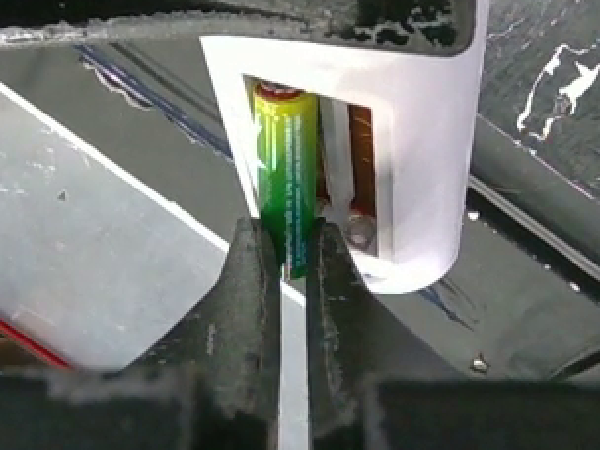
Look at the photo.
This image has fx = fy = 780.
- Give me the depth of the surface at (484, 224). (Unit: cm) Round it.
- Approx. 35 cm
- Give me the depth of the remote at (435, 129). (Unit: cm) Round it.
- Approx. 11 cm
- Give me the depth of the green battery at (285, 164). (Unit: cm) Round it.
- Approx. 13 cm
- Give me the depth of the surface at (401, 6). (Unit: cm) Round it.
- Approx. 8 cm
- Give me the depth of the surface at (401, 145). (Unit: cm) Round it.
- Approx. 12 cm
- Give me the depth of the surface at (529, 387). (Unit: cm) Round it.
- Approx. 4 cm
